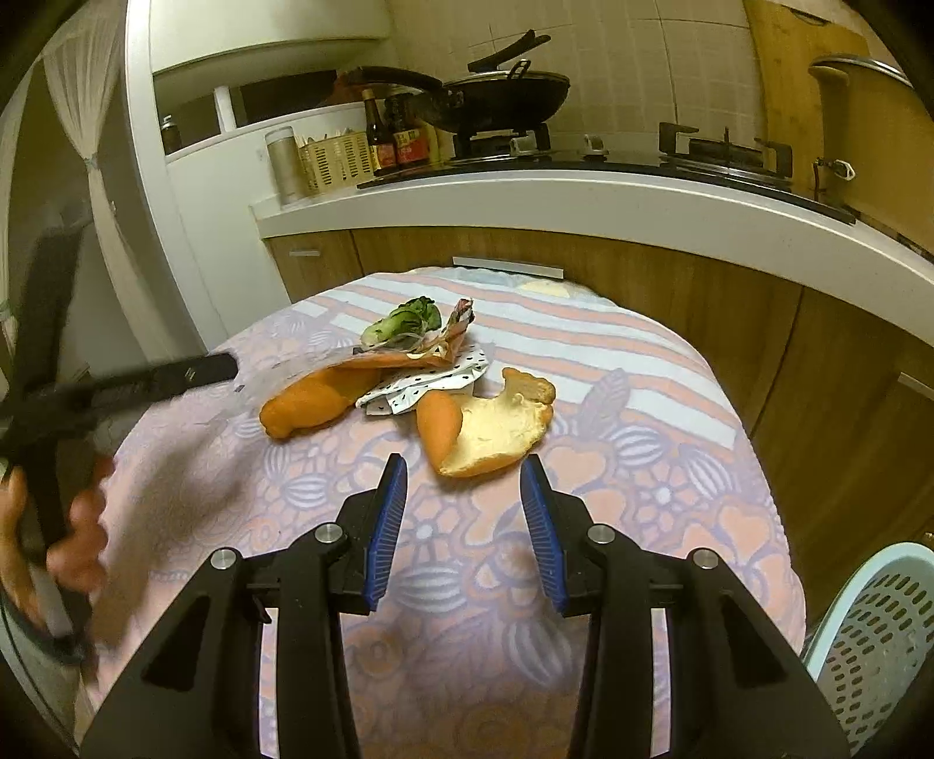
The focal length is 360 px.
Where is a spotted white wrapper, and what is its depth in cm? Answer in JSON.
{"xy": [432, 379], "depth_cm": 20.7}
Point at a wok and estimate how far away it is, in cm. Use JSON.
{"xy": [501, 93], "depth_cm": 44.0}
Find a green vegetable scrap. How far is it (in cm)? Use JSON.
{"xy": [403, 321], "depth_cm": 26.1}
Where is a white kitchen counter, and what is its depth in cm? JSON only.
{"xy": [583, 198], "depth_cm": 26.9}
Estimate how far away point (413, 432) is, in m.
0.220
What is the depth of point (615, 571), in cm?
6.2
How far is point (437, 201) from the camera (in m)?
0.368
